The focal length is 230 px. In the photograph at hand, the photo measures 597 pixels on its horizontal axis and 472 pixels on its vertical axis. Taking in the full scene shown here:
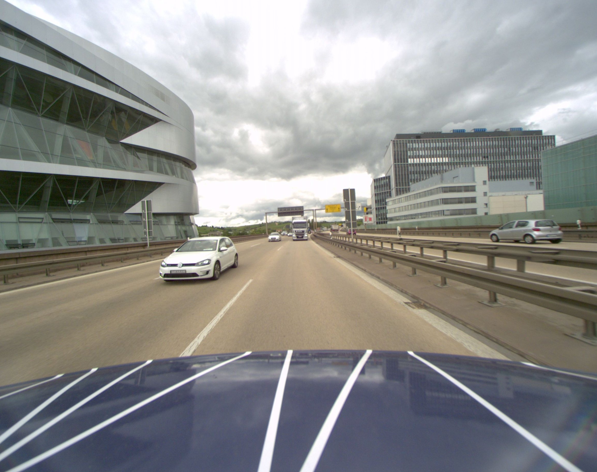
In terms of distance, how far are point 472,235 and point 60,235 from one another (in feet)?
180

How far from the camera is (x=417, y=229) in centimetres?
3483

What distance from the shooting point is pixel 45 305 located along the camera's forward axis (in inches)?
229

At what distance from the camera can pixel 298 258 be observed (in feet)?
44.8

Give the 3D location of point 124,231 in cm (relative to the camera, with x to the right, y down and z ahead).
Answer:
(-3323, -88, 4351)

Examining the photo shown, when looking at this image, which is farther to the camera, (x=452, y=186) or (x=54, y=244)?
(x=452, y=186)

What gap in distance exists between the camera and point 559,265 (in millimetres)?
4140

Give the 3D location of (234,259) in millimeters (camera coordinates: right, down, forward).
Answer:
(-2776, 997, 10021)

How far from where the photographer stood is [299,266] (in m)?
11.0

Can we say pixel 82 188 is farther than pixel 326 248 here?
Yes

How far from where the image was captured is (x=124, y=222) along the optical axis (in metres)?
44.2

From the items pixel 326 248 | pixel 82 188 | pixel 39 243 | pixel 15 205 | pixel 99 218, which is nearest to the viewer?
pixel 326 248

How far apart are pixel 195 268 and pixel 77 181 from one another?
142 ft

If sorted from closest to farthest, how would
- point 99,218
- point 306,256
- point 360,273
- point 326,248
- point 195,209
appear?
point 360,273 < point 306,256 < point 326,248 < point 99,218 < point 195,209

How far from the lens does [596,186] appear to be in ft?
128

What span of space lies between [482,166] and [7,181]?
4262 inches

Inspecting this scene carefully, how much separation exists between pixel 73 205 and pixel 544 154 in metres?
83.4

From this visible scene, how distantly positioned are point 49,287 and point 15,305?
7.94 feet

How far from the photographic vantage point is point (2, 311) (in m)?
5.39

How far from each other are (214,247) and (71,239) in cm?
4106

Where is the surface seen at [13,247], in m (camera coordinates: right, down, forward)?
(-36.70, 1.49, 28.83)

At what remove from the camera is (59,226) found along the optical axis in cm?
3409
